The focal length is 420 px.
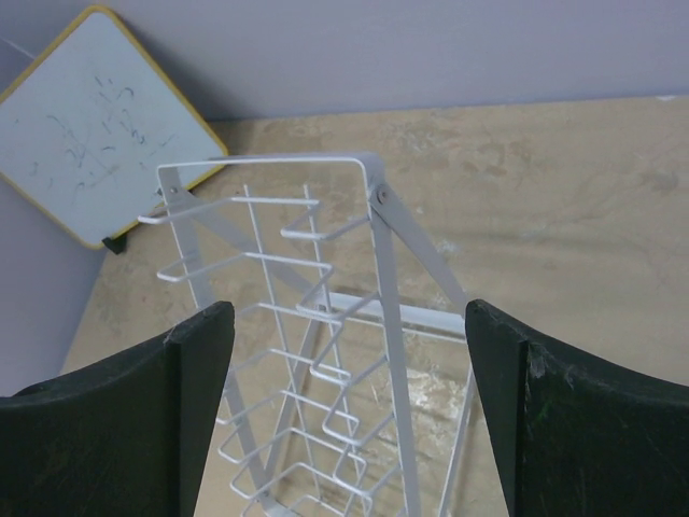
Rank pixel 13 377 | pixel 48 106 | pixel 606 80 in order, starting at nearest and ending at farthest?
pixel 606 80 → pixel 48 106 → pixel 13 377

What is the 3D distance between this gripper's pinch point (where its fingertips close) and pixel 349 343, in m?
0.248

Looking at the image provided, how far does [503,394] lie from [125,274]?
2.075 ft

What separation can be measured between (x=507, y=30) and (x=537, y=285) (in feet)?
0.626

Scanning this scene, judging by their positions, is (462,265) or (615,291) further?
(462,265)

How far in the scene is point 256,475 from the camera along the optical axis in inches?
14.23

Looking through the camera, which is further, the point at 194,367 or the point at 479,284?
the point at 479,284

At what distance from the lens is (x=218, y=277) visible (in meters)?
0.511

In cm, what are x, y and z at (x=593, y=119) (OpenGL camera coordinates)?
(19.3, 11.6, -33.3)

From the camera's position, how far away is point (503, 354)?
0.112 metres

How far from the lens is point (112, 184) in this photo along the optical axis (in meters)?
0.570

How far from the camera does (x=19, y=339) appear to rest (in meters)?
0.623

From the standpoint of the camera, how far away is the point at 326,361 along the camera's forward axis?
0.397 meters

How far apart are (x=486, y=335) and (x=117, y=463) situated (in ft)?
0.324

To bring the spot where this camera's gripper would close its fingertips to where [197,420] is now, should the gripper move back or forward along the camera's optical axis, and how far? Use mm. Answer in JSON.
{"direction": "back", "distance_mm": 36}

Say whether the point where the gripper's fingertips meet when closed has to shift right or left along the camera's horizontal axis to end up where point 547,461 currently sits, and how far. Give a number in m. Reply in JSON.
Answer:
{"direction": "right", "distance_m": 0.042}

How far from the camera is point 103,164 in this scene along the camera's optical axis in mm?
552

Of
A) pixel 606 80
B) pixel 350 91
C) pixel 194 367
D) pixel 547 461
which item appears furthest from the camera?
pixel 350 91

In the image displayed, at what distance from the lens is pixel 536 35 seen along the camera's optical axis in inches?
11.96

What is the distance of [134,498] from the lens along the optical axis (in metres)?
0.082

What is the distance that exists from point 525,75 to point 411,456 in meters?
0.305

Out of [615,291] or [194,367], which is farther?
[615,291]

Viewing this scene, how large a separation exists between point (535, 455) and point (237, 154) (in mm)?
539

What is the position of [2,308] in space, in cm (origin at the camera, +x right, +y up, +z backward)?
(-50.3, -6.4, -60.2)

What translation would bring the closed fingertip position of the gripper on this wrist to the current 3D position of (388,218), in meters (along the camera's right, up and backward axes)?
(0.017, 0.036, -0.036)

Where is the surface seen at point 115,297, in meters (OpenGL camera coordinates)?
(-0.347, -0.050, -0.617)

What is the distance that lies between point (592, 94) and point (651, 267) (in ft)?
0.492
